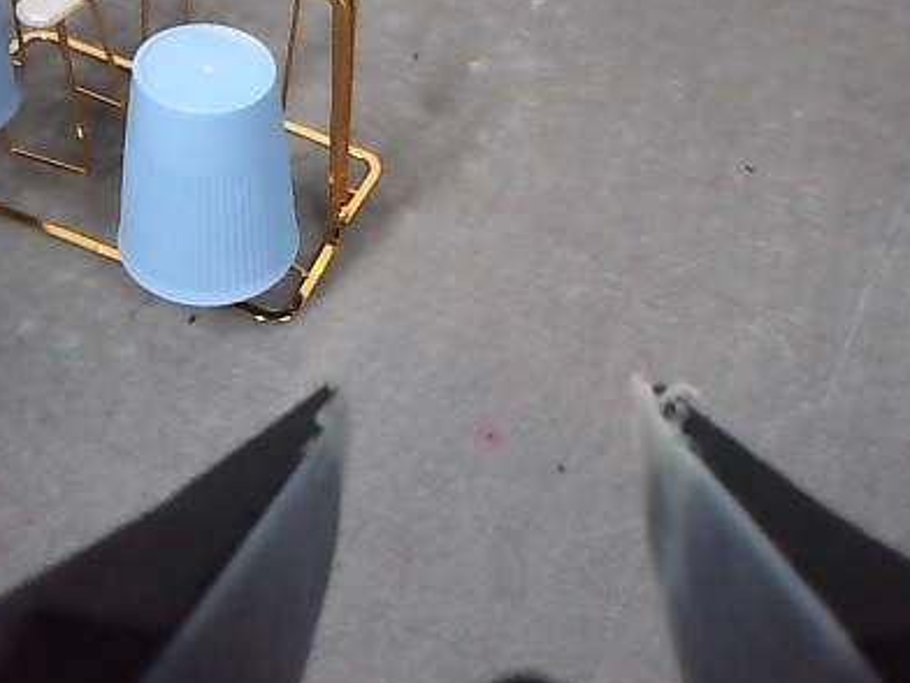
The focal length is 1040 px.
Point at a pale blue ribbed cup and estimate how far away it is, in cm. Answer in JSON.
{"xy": [210, 238], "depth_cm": 44.2}
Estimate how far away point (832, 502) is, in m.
0.515
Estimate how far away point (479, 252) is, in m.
0.574
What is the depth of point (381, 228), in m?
0.573
